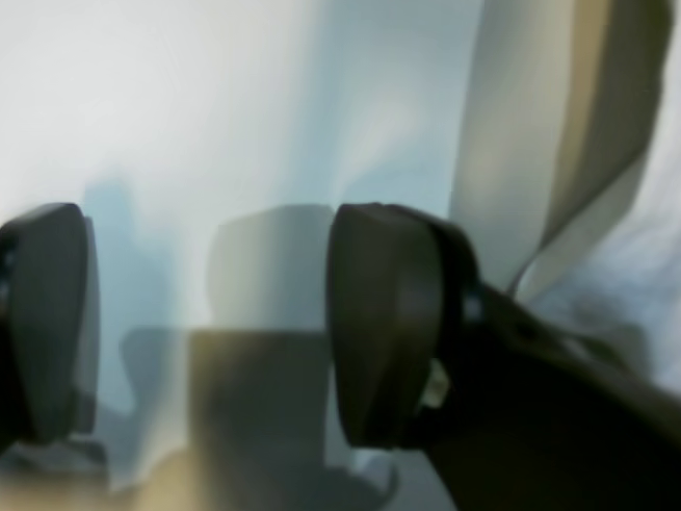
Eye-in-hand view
depth from camera for the surface at <169, 494>
(in inches) Digits only.
=> 4.5
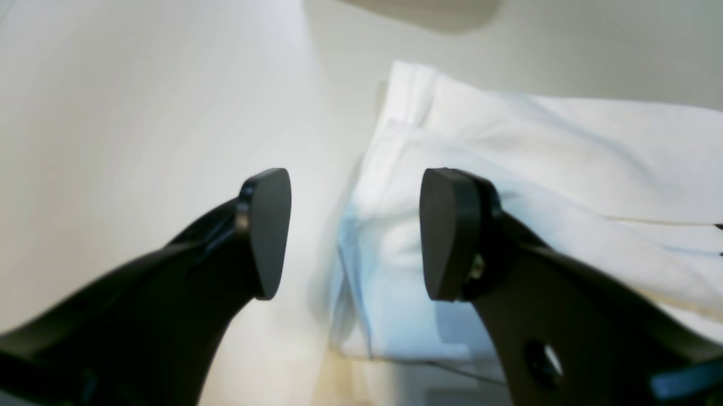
depth from camera for the surface at <676, 203>
(in inches) Digits only.
=> 7.5
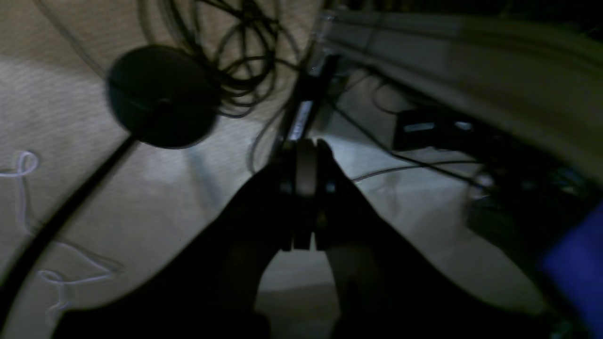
depth from camera for the surface at <82, 28>
(in inches) Digits only.
=> 8.9
